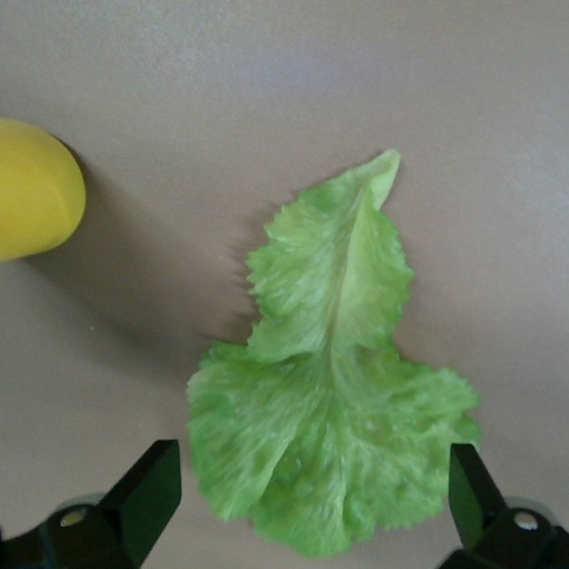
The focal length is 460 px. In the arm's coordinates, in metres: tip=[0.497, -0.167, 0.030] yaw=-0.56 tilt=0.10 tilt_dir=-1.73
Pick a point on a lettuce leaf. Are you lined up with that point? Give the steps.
Lettuce leaf: pixel (328, 392)
Where the gripper would land: (319, 422)
Gap right in the image ≈ 0.004 m
Gap up in the image ≈ 0.013 m
Image right, in the arm's axes = (cos(yaw), sin(yaw)) = (cos(-0.56), sin(-0.56)) = (0.847, -0.531)
Image up, in the arm's axes = (-sin(yaw), cos(yaw)) = (0.531, 0.847)
Move = gap right × image right + gap up × image up = 0.004 × (0.847, -0.531) + 0.013 × (0.531, 0.847) = (0.010, 0.009) m
Goal = tip + move = (0.497, -0.167) + (0.010, 0.009) = (0.507, -0.158) m
Distance to move = √(0.010² + 0.009²) = 0.013 m
Lined up (within 0.02 m)? 0.013 < 0.02, so yes
